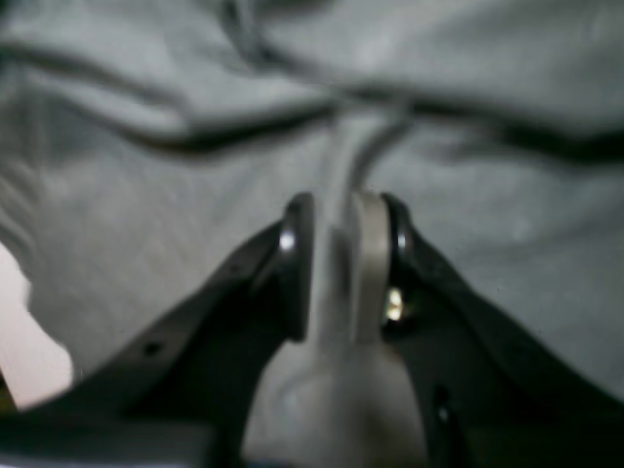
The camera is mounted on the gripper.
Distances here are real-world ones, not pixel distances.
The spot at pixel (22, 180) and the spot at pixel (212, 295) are 23.7 centimetres apart.
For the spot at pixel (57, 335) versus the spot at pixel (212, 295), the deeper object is the spot at pixel (57, 335).
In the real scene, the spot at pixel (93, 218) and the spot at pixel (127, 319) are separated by 6.9 centimetres, point to point.
